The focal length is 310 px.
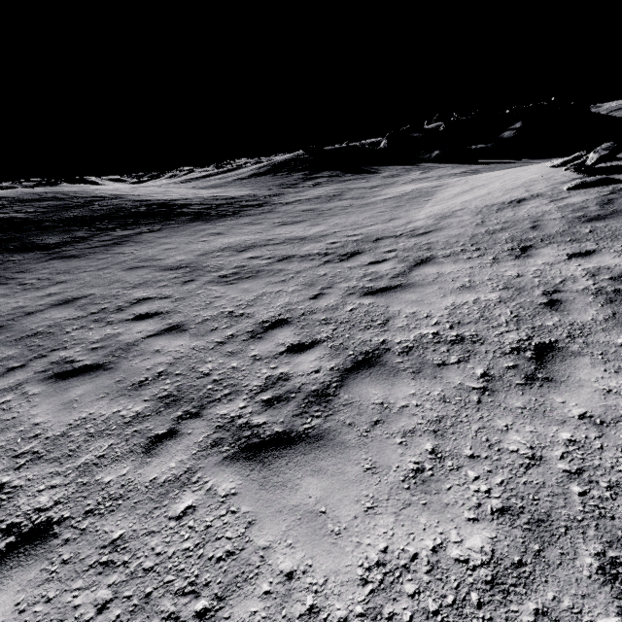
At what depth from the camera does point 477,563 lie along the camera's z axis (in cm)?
215

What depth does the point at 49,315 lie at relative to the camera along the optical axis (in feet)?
25.0

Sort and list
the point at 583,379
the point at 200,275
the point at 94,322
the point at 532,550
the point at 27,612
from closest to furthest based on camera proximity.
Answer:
the point at 532,550 → the point at 27,612 → the point at 583,379 → the point at 94,322 → the point at 200,275

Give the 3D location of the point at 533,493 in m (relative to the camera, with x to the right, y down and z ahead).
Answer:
(1.79, 1.47, 2.50)

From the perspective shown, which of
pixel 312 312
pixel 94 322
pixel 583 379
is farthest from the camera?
pixel 94 322

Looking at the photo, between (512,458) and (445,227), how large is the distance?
8.05 m

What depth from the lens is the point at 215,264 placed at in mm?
9852

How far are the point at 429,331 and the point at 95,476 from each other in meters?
4.59

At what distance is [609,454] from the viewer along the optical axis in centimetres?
267

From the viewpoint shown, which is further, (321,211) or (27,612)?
(321,211)

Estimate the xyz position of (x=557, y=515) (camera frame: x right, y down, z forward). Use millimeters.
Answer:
(1849, 1535, 2334)

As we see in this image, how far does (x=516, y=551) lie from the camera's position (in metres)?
2.17

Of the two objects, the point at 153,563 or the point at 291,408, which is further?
the point at 291,408

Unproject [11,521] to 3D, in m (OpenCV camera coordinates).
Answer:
(-2.90, 2.03, 3.00)

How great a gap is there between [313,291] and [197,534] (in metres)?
5.12

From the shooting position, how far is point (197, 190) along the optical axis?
27.7 metres

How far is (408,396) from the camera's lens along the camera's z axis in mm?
3680

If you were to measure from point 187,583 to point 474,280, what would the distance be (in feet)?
20.1

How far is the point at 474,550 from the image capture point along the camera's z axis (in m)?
2.22

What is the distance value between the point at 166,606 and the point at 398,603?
1.62 m

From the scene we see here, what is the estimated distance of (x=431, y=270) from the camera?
692cm

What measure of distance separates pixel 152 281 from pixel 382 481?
852cm

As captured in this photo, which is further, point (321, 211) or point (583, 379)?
point (321, 211)
